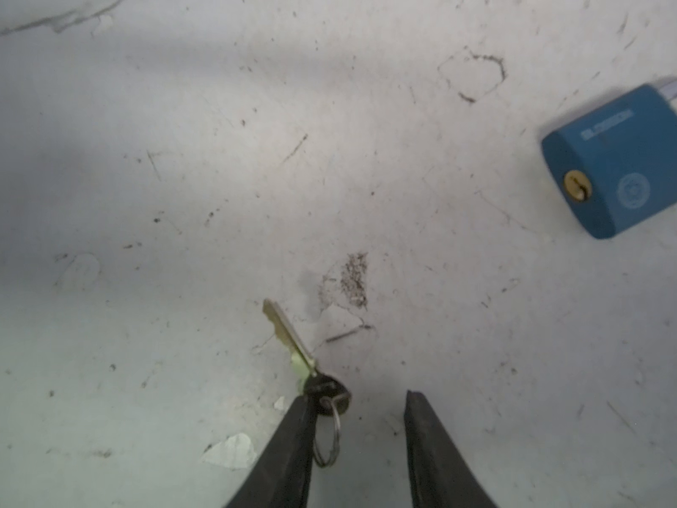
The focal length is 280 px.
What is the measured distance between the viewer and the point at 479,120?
10.2cm

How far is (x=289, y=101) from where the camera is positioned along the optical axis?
0.360 feet

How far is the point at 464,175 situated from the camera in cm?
10.1

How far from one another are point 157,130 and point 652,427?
0.665 feet

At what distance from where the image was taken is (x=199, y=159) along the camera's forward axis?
11.2cm

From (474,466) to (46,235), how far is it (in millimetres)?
175

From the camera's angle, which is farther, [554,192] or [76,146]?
[76,146]

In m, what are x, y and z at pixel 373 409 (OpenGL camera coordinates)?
(0.012, -0.050, -0.099)

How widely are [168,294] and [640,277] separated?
0.169m

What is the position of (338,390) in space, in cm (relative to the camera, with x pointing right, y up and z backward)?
(0.0, -4.4, -9.9)

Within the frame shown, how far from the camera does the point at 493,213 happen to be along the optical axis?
0.099 meters

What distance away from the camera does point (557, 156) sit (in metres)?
0.092

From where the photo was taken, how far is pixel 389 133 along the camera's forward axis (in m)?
0.105

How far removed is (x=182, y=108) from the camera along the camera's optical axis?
114mm

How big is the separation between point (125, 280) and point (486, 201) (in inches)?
5.37

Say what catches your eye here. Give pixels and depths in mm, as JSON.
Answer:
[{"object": "blue padlock", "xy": [623, 162], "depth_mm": 82}, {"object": "small brass key", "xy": [290, 339], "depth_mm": 104}]
